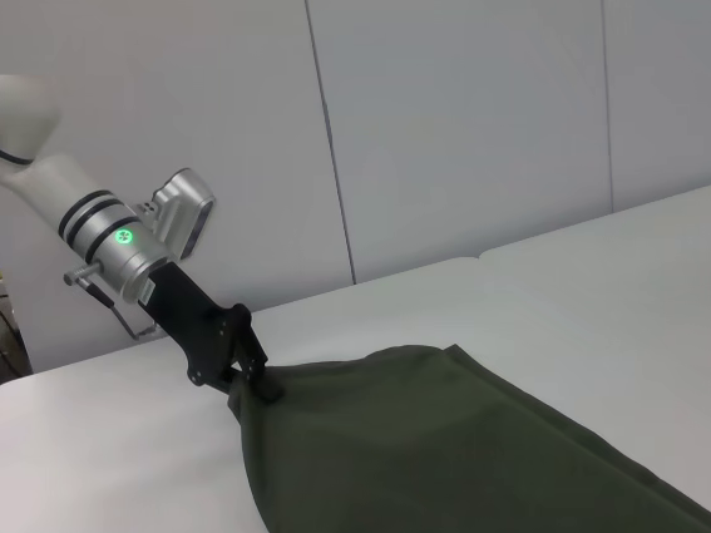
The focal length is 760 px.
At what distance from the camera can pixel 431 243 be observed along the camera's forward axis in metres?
1.019

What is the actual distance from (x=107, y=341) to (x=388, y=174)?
1.338ft

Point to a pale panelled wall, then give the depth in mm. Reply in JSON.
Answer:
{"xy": [455, 107], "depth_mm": 963}

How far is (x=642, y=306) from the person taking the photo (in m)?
0.752

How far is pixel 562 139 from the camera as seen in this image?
1018mm

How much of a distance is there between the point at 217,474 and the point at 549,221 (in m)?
0.627

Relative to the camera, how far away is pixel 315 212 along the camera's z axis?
0.961 meters

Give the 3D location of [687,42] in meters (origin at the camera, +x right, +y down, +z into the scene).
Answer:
(0.446, -0.302, 1.024)

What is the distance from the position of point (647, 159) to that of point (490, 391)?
58.7cm

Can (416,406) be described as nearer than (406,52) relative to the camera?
Yes

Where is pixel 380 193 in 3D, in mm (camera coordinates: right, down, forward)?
(32, -94, 976)

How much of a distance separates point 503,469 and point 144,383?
1.395 feet

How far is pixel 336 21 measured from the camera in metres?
0.889

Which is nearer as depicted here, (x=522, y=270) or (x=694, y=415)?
(x=694, y=415)

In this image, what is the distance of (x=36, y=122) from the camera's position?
633 mm

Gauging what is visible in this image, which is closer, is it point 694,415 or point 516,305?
point 694,415

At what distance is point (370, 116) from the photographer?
0.938 meters

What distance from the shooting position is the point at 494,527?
0.478m
